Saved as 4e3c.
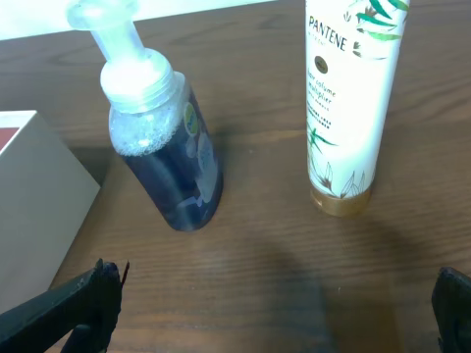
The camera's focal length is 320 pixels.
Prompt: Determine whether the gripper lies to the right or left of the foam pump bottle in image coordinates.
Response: right

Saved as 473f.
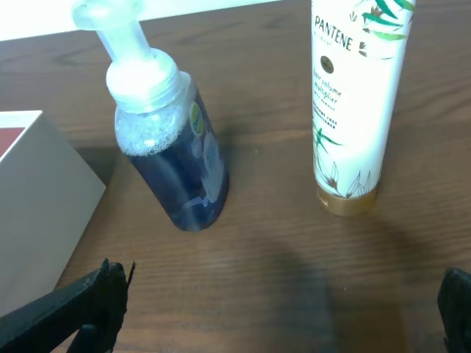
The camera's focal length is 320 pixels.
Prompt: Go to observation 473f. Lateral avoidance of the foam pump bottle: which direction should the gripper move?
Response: right

